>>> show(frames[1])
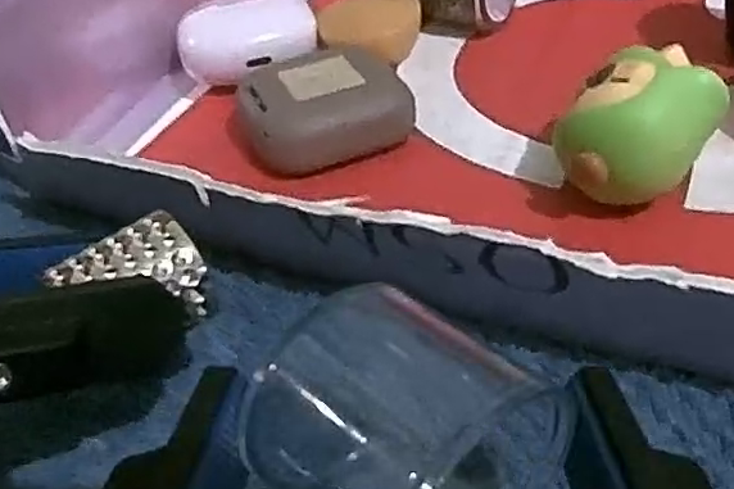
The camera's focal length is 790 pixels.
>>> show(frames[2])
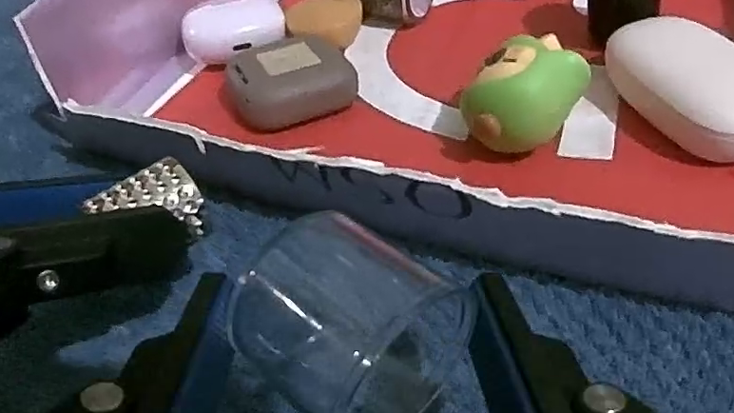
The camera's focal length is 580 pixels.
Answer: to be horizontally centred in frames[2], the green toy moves left.
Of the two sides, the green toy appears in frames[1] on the right.
